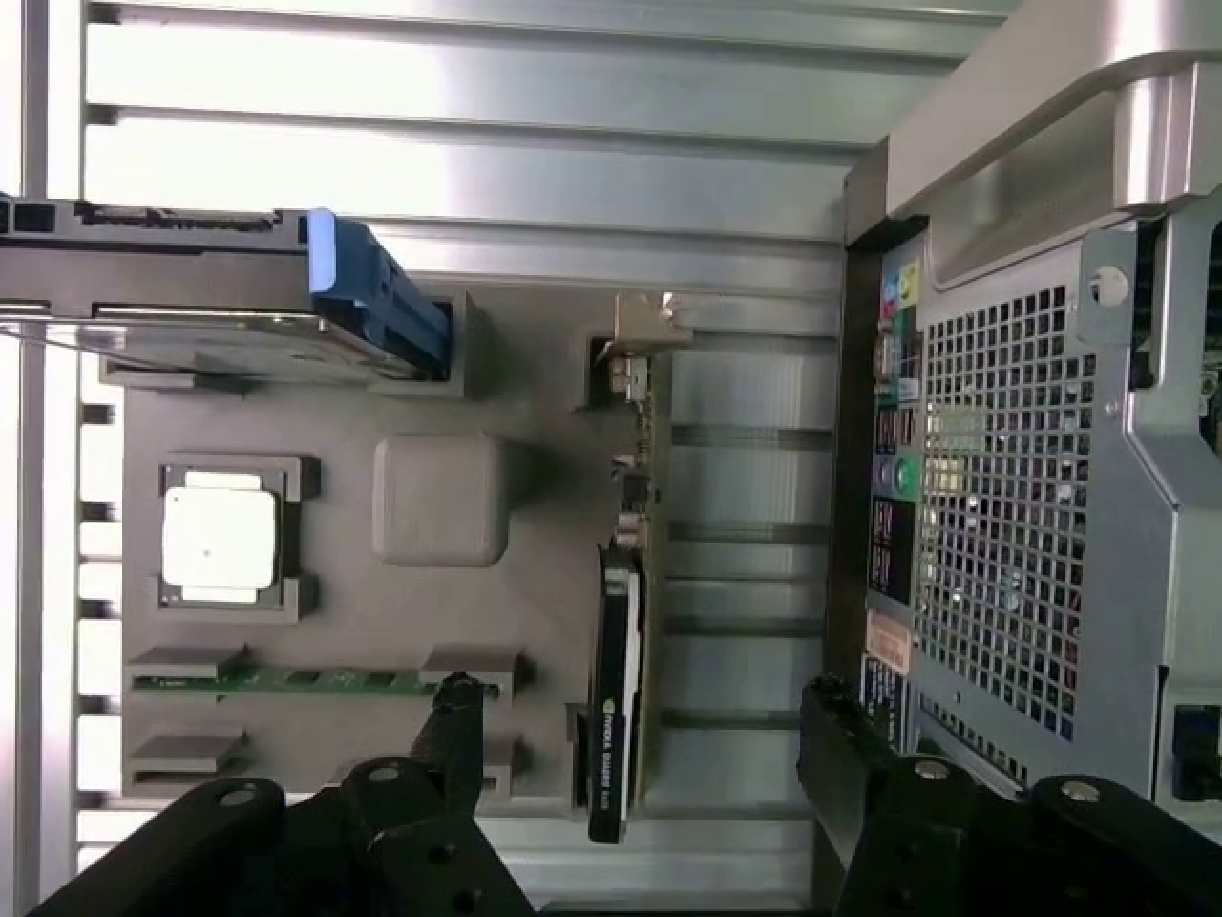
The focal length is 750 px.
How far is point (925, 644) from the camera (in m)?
0.253
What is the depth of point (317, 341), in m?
0.172
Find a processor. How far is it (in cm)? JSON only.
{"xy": [220, 537], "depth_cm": 28.4}
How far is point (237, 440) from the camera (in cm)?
29.8
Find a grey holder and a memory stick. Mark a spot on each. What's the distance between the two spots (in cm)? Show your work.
Grey holder: pixel (442, 501), depth: about 16.4 cm
Memory stick: pixel (289, 677), depth: about 29.1 cm
Gap in the image plane: about 11.5 cm
Depth gap = 29.1 - 16.4 = 12.7 cm
Distance = sqrt(gap in the image plane^2 + depth gap^2) = sqrt(11.5^2 + 12.7^2) = 17.1 cm
